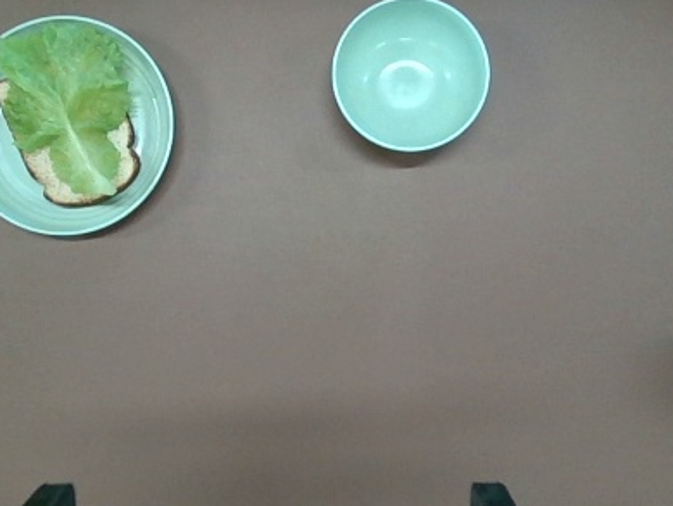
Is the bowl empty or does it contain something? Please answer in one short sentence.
The bowl is empty.
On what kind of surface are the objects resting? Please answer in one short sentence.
The objects are resting on a plain, brownish-grey flat surface.
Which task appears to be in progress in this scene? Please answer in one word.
Sandwich-making
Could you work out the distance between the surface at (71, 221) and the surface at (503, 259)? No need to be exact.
Estimated: 40 cm.
